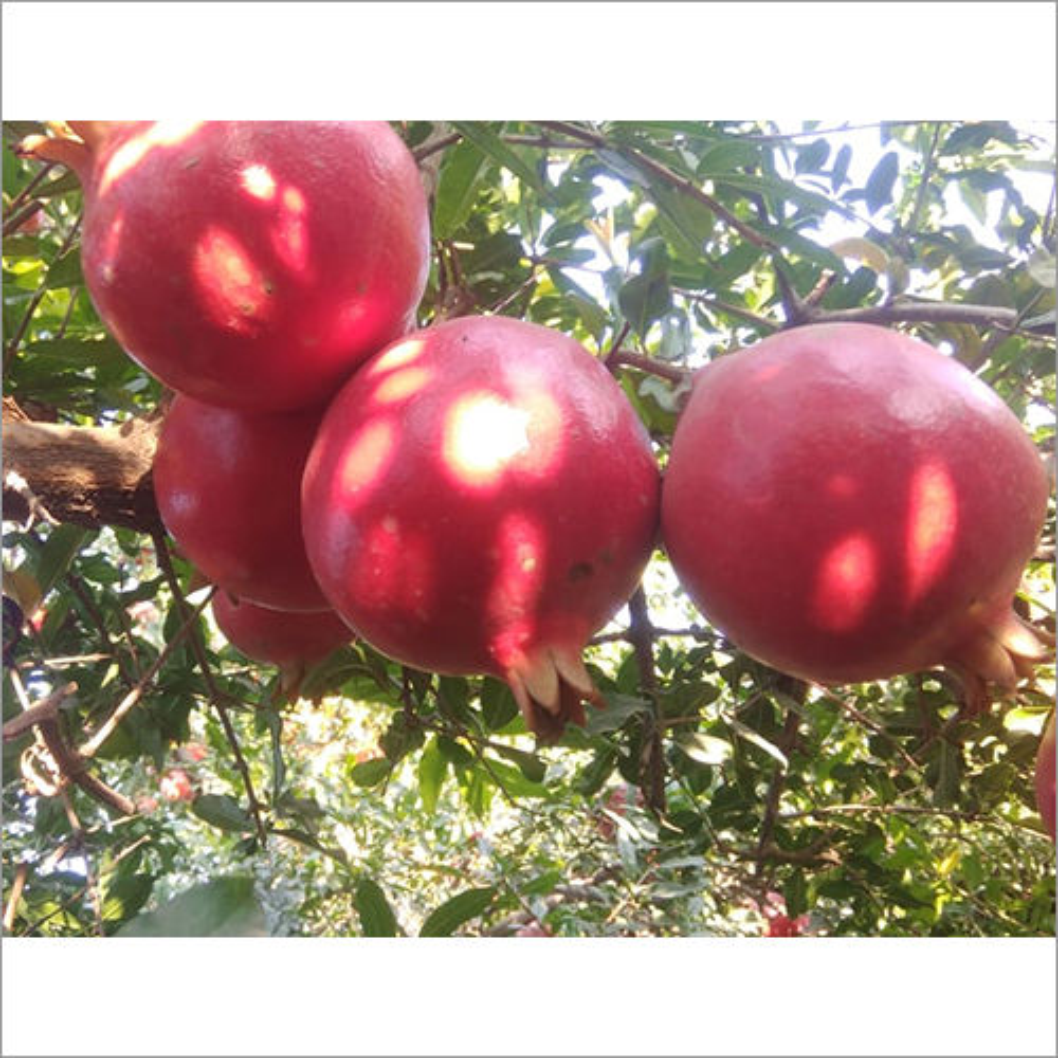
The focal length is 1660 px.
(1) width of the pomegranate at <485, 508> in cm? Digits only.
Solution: 8.5
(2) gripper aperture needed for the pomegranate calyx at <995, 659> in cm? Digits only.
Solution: 2.2
